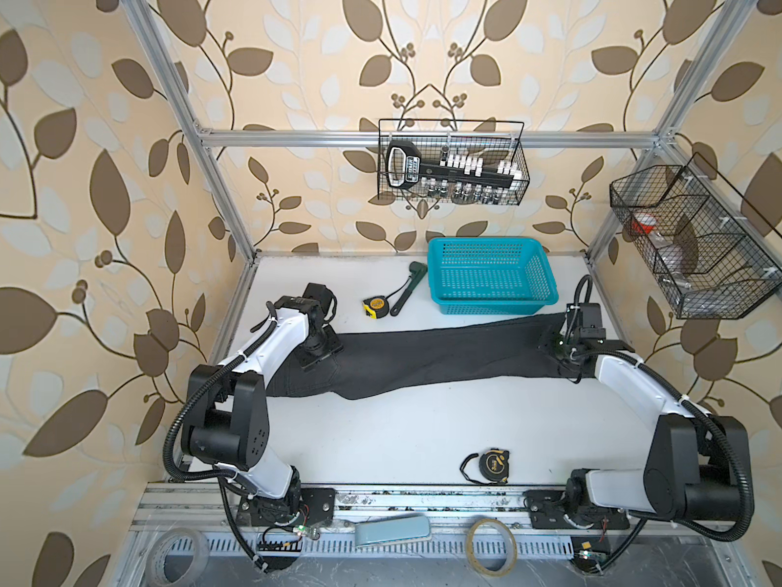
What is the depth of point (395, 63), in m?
0.812
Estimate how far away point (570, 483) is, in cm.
68.4
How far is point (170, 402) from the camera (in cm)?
86.4
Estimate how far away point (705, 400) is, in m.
0.820
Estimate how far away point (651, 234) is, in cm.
83.8
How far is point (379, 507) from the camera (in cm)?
77.0
